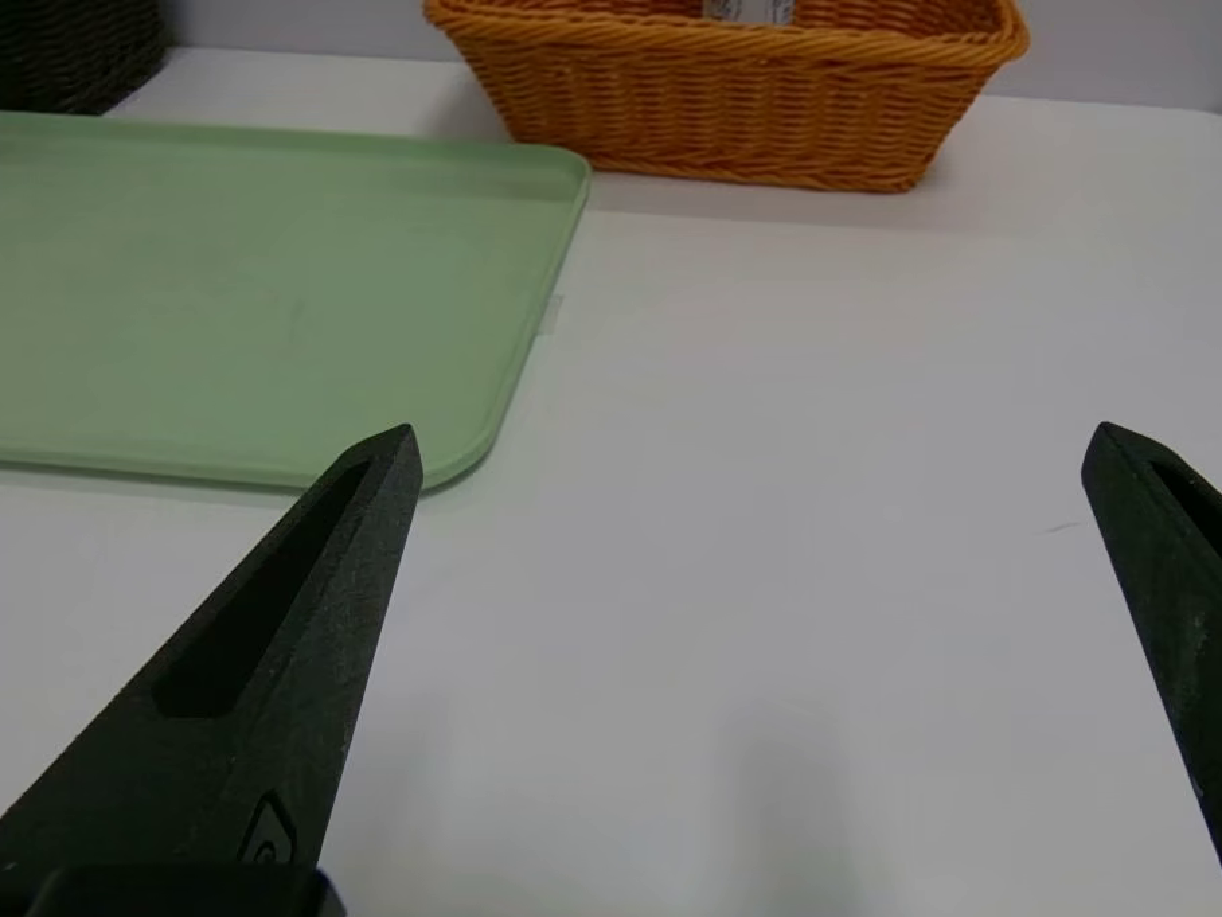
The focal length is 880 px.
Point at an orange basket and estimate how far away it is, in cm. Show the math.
Location: (819, 102)
Edges: (488, 96), (975, 96)
Size in the image = 975 - 488 = 487 px
Real size ~ 24.6 cm
Depth = focal length * real size / size in the image = 880 * 24.6 / 487 = 44.5 cm
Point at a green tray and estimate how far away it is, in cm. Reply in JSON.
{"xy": [174, 300], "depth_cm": 38.0}
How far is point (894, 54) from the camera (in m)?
0.394
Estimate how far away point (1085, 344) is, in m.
0.377
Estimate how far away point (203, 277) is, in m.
0.393
